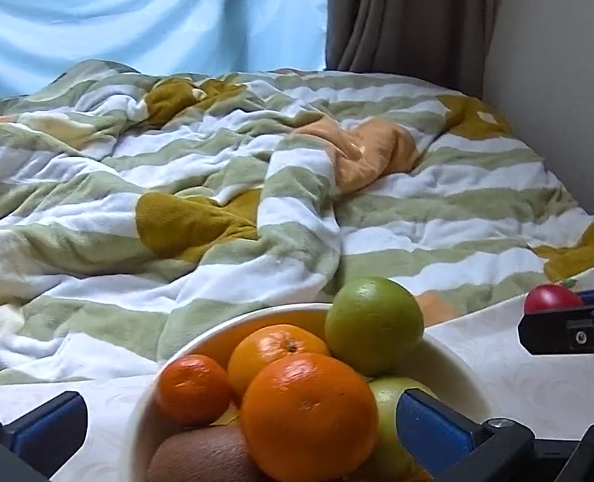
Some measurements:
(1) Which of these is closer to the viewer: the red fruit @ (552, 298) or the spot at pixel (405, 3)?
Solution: the red fruit @ (552, 298)
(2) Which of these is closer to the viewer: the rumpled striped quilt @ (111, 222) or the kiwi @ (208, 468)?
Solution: the kiwi
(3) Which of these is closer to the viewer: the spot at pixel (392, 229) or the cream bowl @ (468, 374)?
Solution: the cream bowl @ (468, 374)
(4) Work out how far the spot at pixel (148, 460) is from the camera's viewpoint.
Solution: about 21 centimeters
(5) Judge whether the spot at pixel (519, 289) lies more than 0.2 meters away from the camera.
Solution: yep
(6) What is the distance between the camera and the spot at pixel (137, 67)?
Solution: about 128 centimeters
